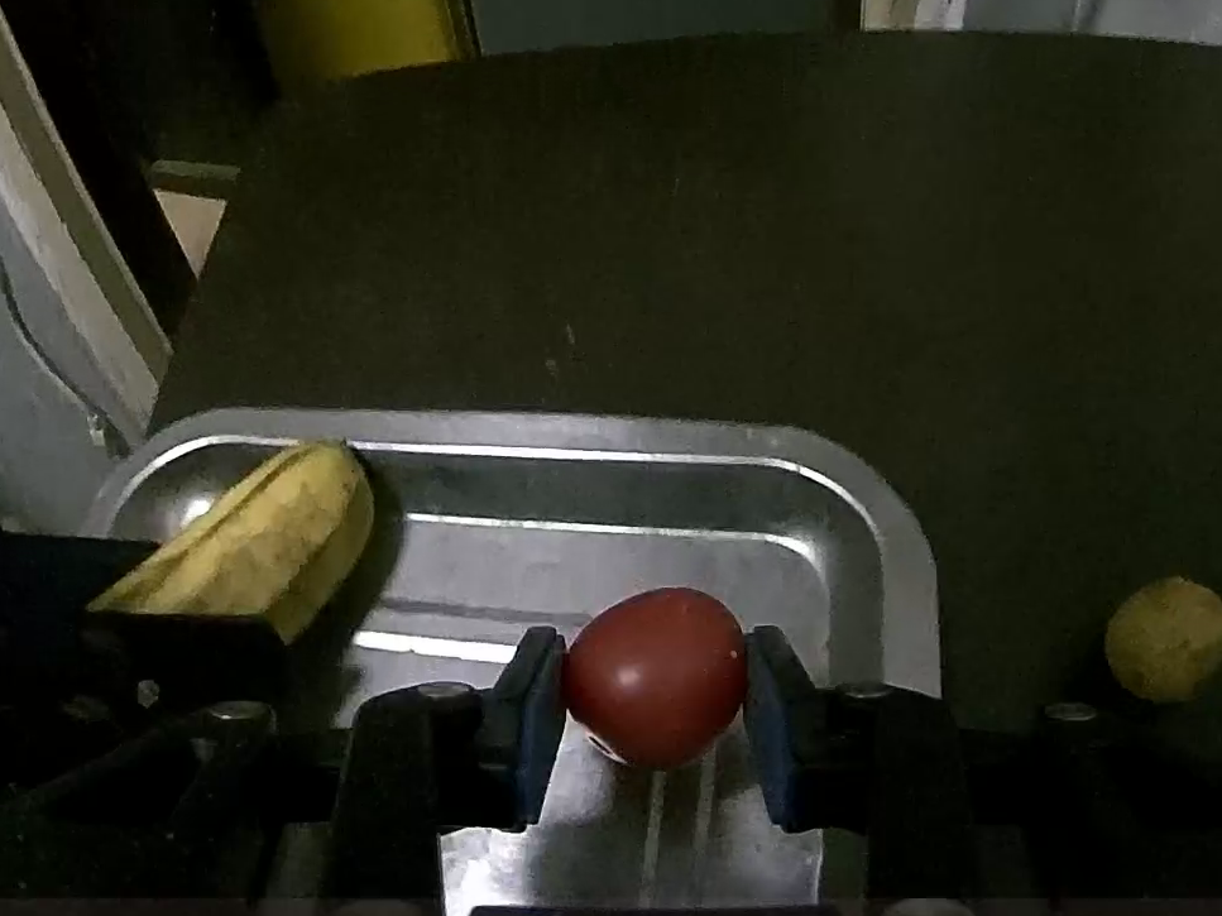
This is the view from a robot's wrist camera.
Is the yellow container nearer to the camera than the red fruit, or the other way round?
the red fruit
I want to know how far the shiny steel tray is from the camera. No need to be exact.
224 millimeters
For my lab report, what is the width of the red fruit? No need to be exact.
29 millimeters
